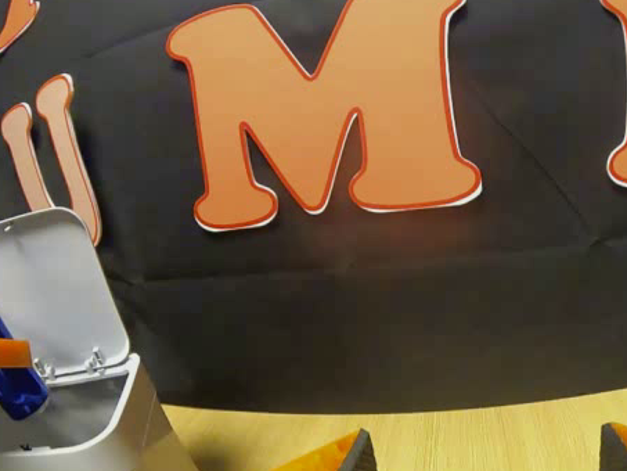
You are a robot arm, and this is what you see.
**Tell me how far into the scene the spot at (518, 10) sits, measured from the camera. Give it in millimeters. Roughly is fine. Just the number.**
402

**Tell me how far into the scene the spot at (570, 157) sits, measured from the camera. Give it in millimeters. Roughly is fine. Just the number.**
444

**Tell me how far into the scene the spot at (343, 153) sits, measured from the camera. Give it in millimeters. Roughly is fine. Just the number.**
514

